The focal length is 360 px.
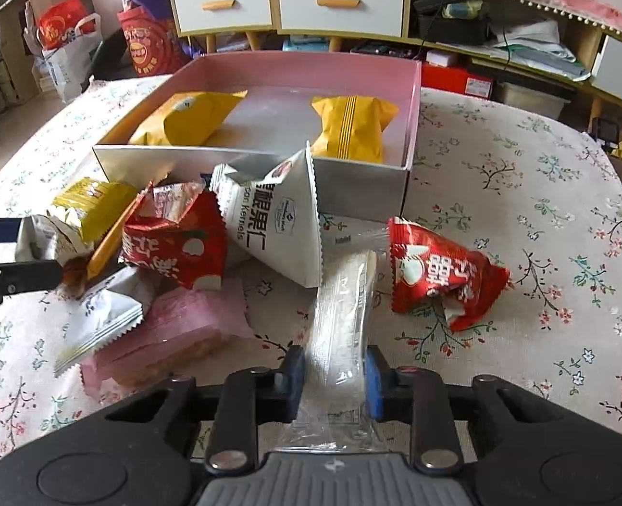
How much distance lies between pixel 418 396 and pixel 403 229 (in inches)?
4.60

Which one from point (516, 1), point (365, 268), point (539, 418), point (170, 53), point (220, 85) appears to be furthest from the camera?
point (170, 53)

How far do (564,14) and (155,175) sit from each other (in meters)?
1.005

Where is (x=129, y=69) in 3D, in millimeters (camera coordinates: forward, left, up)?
(1363, 862, 868)

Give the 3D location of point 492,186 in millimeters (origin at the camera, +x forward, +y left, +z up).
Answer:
(254, -142, 54)

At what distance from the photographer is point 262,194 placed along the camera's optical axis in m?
0.181

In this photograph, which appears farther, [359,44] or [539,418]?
[359,44]

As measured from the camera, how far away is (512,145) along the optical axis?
292 millimetres

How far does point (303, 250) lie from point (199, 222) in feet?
0.174

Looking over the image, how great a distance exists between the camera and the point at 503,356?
168 mm

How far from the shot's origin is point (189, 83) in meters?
0.351

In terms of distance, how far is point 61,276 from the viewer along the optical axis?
172mm

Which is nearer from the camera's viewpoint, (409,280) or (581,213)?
(409,280)

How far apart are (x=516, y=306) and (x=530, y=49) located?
2.971 feet

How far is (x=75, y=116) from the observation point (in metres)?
0.426

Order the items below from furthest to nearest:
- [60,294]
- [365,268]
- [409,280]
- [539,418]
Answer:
[60,294] → [409,280] → [365,268] → [539,418]

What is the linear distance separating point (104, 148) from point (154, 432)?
0.262m

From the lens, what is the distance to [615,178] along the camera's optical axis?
26.2 centimetres

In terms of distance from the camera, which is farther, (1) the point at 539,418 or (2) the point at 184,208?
(2) the point at 184,208

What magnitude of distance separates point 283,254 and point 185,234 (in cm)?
5.0

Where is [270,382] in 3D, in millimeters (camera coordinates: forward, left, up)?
(92, 11, -35)

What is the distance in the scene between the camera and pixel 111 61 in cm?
130.1

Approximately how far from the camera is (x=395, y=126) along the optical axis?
309 millimetres
